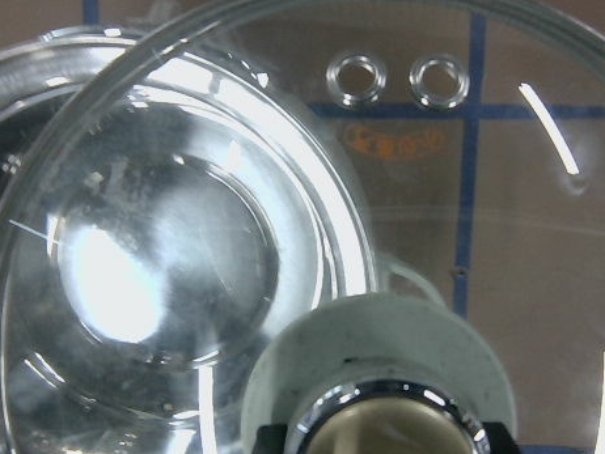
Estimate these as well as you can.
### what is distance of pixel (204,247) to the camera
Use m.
About 0.297 meters

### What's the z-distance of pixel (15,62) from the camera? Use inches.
About 10.5 inches

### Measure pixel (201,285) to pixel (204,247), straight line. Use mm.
About 20 millimeters

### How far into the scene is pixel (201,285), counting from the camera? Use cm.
About 30.3 centimeters

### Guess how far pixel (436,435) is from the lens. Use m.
About 0.132 meters

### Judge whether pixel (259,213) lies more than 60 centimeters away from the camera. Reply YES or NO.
NO

